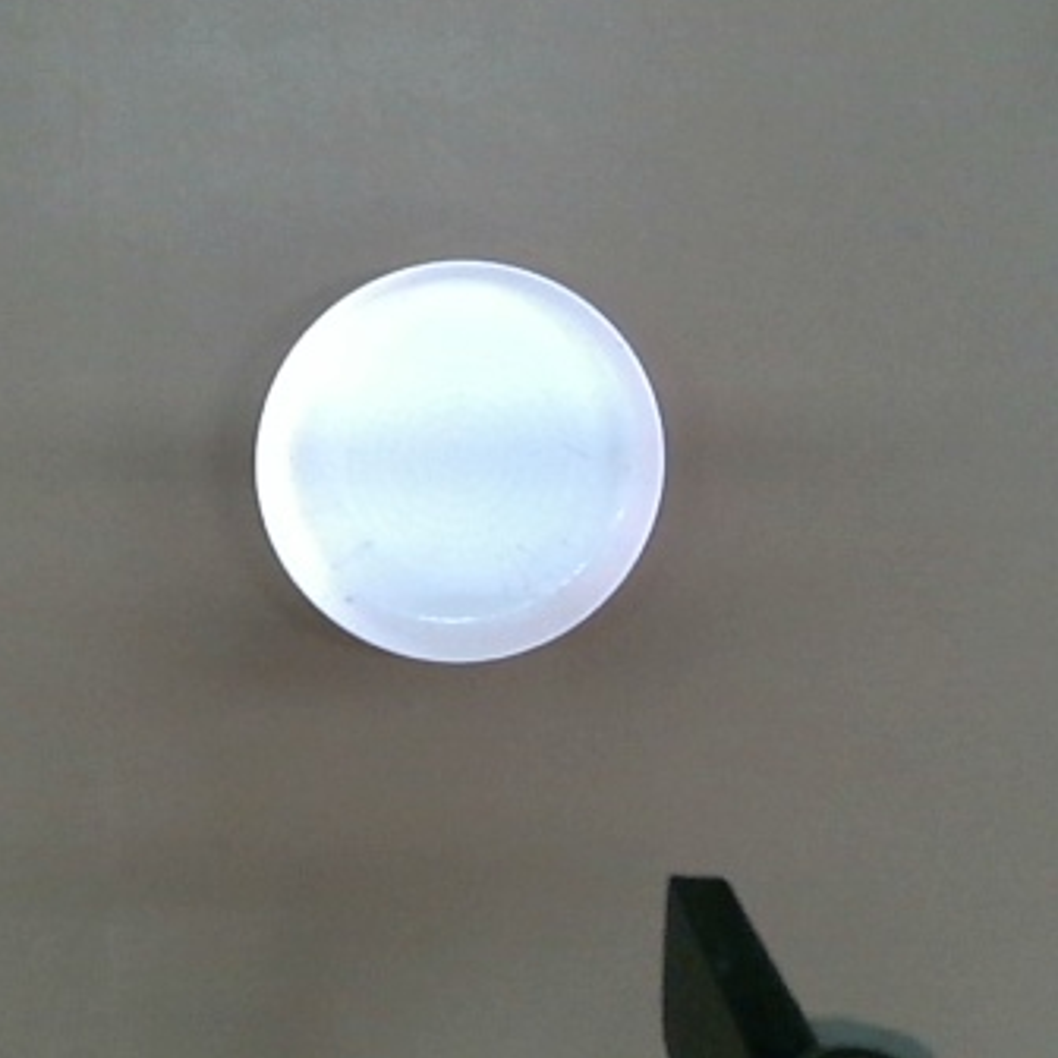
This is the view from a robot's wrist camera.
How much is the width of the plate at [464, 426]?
19cm.

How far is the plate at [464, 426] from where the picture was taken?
57cm.

